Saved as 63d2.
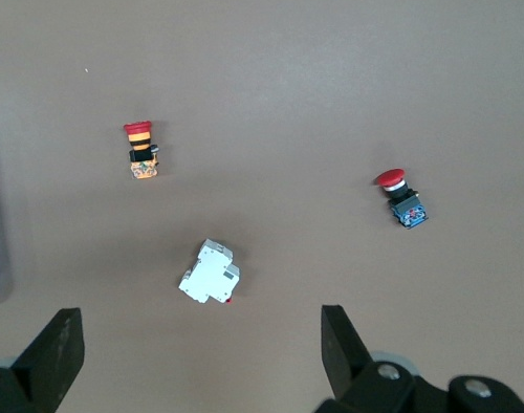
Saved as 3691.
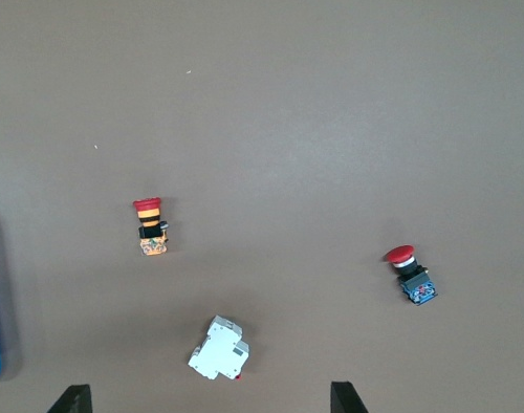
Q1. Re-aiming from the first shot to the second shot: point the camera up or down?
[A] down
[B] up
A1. [B] up

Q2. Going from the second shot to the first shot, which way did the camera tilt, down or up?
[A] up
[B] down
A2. [B] down

